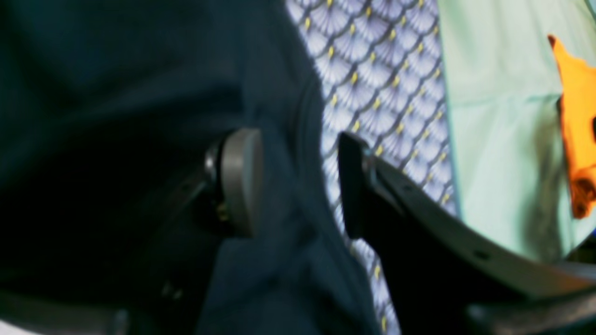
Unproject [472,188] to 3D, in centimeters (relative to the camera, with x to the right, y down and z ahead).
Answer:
(18.4, 2.2, 26.9)

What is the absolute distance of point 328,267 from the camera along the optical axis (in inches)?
7.30

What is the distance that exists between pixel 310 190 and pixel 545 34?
465 mm

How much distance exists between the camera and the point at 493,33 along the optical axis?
0.31 meters

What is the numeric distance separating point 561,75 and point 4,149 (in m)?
0.61

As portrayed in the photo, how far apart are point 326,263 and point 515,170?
0.917 ft

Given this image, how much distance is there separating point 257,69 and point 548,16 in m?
0.50

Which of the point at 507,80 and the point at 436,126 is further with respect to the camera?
the point at 507,80

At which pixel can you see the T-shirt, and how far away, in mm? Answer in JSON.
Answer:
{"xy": [117, 70], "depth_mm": 144}

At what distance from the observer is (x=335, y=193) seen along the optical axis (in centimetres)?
20.2

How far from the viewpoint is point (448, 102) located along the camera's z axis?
0.848ft

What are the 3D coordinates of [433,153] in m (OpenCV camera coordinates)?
(0.129, -0.014, 0.243)

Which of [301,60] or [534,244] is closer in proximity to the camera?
[301,60]

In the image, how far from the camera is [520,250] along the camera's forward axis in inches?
11.84

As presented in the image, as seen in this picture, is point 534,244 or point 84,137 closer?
point 84,137

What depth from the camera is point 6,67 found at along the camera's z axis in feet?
0.40

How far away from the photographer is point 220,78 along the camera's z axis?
16.7 centimetres

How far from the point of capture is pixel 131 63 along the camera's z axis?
0.481ft
